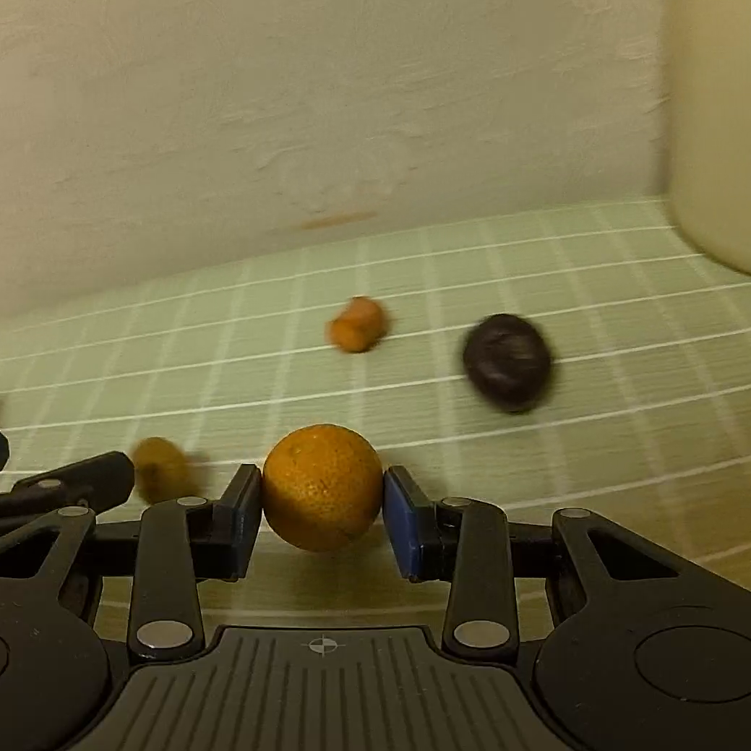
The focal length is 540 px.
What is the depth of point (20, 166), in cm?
35.4
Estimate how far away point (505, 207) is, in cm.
34.9
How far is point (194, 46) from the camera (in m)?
0.299
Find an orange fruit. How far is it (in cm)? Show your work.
Pixel: (322, 473)
Edges: (322, 424), (322, 551)
Size in the image = 551 - 424 = 127 px
Physical size ≈ 3.3 cm
Distance = focal length · physical size / size in the image = 540 · 3.3 / 127 = 14.0 cm
